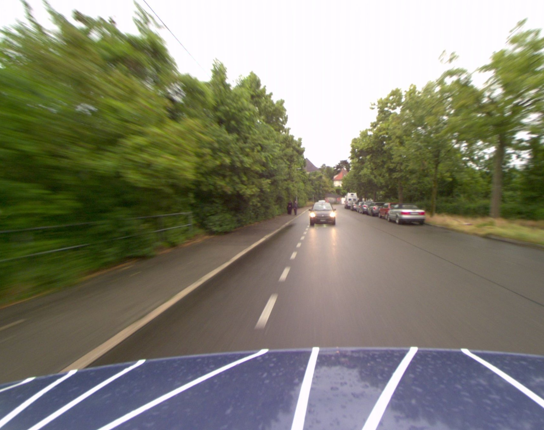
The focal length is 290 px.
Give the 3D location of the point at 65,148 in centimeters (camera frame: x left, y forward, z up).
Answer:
(358, 574, 118)

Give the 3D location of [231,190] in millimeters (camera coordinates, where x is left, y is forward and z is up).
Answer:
(1562, 12464, 1021)

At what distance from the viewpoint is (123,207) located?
748cm

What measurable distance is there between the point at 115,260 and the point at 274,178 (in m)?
9.09

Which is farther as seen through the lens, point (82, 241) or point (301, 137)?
point (301, 137)

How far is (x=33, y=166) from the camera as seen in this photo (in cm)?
533

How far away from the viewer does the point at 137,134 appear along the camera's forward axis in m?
6.51

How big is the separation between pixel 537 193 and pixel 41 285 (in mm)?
21034

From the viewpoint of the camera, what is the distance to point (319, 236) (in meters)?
13.3

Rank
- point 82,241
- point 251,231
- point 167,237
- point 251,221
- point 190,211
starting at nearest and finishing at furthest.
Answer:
point 82,241 → point 167,237 → point 190,211 → point 251,231 → point 251,221

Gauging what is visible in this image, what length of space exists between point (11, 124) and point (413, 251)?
31.7 ft

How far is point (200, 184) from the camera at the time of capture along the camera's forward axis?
11.8 m

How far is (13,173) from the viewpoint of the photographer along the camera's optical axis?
5662mm

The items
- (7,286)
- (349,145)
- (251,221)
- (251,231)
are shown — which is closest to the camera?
(7,286)

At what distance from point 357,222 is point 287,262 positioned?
44.9 feet

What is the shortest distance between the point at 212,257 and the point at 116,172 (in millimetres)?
3796

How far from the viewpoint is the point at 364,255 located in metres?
8.25

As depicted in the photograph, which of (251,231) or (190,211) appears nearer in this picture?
(190,211)

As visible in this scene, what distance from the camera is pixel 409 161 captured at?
2123 cm

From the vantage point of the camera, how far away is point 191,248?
1047 cm

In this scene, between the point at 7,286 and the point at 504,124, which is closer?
the point at 7,286

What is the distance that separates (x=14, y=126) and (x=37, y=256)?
7.91 feet

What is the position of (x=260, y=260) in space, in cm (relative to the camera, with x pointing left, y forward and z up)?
(25, 846, -127)
